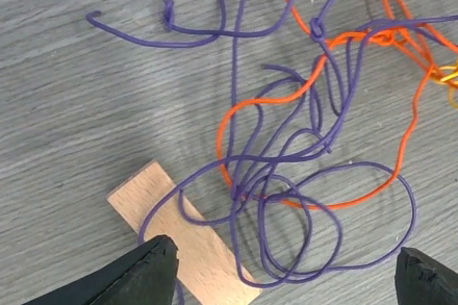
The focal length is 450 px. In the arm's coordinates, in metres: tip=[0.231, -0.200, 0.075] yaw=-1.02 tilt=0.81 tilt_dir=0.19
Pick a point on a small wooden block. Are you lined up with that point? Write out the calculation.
Small wooden block: at (206, 274)
Where the gripper would land if it went straight down: (239, 222)
Offset right in the picture ≈ -0.018 m
Offset up in the picture ≈ -0.020 m
Picture right, in the arm's axes = (cos(yaw), sin(yaw)) = (cos(-1.02), sin(-1.02)) = (0.523, -0.852)
Picture up, in the arm's axes = (-sin(yaw), cos(yaw)) = (0.852, 0.523)
Move = offset right × picture right + offset up × picture up = -0.018 × (0.523, -0.852) + (-0.020) × (0.852, 0.523) = (-0.026, 0.005) m
Goal = tip + move = (0.231, -0.200) + (-0.026, 0.005) = (0.205, -0.195) m
Distance to move = √((-0.026)² + 0.005²) = 0.026 m
Lined up (within 0.02 m)? 0.026 ≥ 0.02, so no
